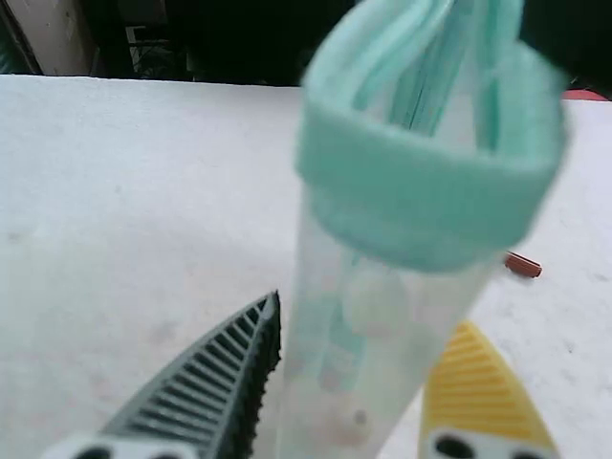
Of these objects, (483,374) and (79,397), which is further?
(79,397)

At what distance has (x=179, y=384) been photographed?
0.091 meters

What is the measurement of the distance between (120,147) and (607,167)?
17.35 inches

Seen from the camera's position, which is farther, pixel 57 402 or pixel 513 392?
pixel 57 402

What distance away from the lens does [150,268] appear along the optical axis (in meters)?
0.289

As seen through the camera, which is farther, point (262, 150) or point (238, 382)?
point (262, 150)

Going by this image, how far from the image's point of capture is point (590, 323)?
281 millimetres

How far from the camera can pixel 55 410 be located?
8.76 inches

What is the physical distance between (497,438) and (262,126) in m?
0.361

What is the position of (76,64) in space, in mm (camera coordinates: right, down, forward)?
(-633, -443, 1197)

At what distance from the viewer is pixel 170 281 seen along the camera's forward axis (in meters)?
0.282

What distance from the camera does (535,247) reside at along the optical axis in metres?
0.325

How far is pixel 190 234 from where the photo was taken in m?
0.311

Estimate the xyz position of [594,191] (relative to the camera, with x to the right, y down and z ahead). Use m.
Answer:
(0.250, -0.029, 0.375)

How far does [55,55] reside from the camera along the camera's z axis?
109.3cm

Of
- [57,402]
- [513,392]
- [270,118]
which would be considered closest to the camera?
[513,392]

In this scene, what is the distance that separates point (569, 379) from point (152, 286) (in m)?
0.259

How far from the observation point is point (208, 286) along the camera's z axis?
28.1 centimetres

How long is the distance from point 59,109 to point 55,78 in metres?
0.060

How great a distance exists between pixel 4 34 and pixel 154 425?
115.6cm

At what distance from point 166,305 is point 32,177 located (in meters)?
0.171

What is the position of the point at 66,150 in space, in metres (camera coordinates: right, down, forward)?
(-0.201, -0.062, 0.366)

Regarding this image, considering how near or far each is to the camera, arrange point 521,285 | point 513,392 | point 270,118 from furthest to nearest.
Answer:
point 270,118, point 521,285, point 513,392
